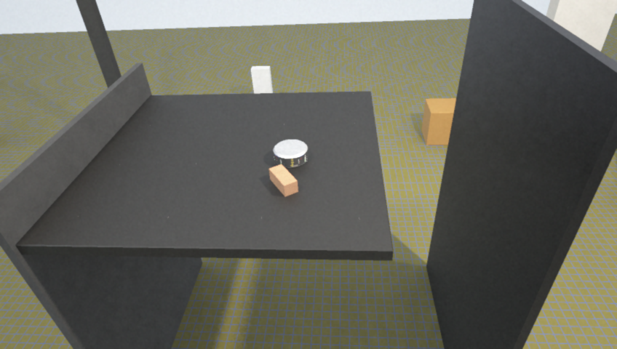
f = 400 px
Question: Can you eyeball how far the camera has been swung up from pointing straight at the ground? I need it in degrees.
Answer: 54 deg.

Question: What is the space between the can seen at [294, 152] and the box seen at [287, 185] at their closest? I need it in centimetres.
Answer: 2.7 centimetres.

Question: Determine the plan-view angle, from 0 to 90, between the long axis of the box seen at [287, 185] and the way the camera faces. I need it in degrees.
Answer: 27 deg.

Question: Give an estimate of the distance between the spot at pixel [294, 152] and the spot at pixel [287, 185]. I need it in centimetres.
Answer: 12.4 centimetres.

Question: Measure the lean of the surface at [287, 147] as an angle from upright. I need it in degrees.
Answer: 90 deg.

